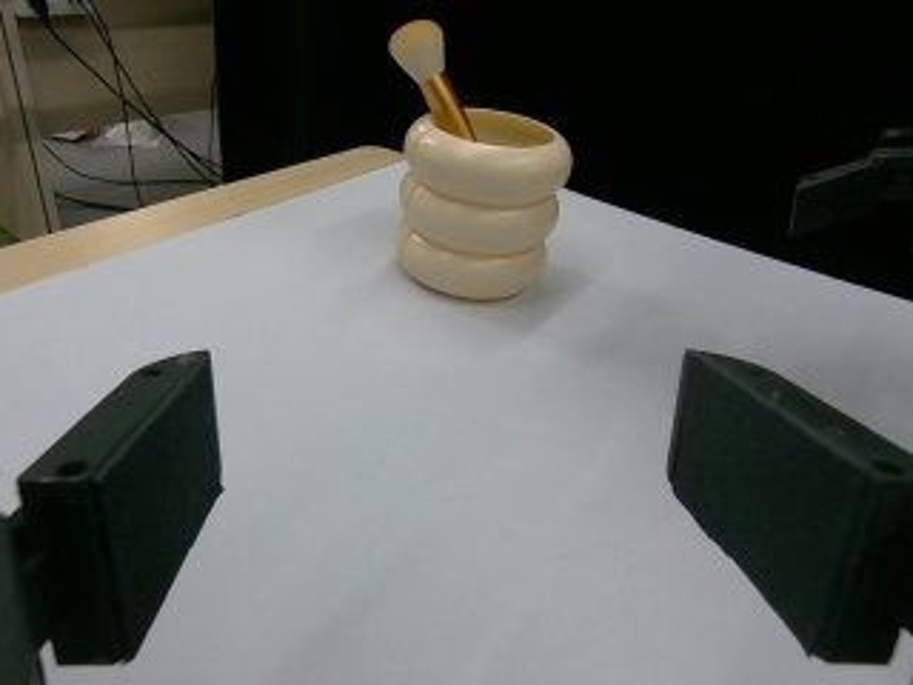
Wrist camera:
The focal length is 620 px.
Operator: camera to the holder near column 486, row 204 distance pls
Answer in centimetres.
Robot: roughly 35.9 cm
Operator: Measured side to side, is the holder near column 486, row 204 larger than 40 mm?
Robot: yes
